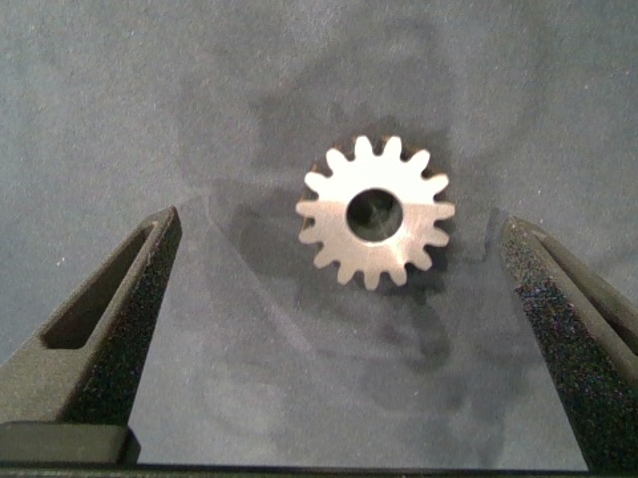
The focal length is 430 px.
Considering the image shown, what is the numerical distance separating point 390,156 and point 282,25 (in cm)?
5.0

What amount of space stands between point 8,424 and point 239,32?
4.37 inches

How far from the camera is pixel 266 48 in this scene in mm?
126

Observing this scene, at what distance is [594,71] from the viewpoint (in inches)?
4.97

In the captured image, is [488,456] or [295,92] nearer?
[295,92]

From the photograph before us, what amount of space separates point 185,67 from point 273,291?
77mm

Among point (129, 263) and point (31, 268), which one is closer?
point (129, 263)

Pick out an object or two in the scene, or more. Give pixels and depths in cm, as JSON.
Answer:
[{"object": "smaller gear", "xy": [375, 211], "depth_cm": 13.4}]

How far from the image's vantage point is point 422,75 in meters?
0.127

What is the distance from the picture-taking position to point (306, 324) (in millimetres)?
152

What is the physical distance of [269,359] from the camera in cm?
15.6

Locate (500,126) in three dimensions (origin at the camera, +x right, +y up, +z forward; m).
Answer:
(0.054, 0.034, 0.131)

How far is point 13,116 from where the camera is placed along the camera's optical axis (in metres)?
0.133

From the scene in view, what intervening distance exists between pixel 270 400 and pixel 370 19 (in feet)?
0.438

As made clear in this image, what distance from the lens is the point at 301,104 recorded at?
0.130m

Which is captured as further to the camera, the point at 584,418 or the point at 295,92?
the point at 295,92

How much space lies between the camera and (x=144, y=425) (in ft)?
0.545

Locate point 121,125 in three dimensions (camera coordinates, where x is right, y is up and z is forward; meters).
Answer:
(-0.062, 0.036, 0.133)
